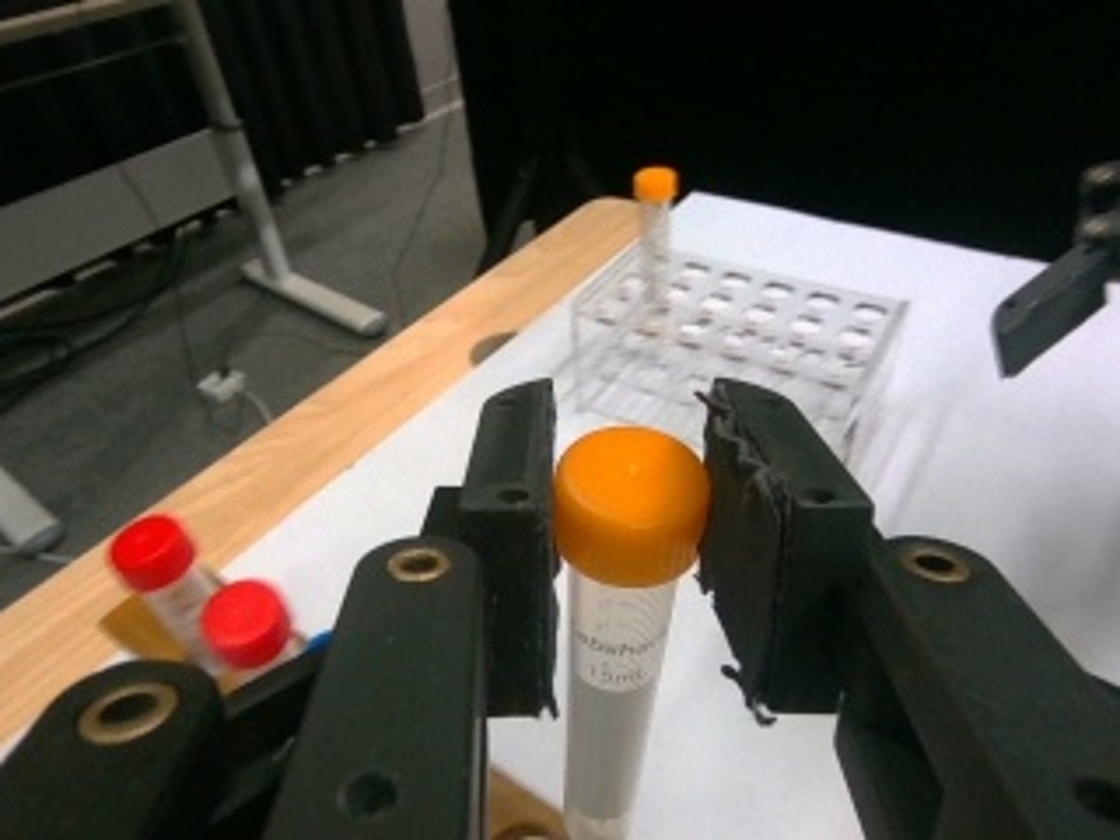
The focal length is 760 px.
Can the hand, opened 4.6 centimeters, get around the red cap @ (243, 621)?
yes

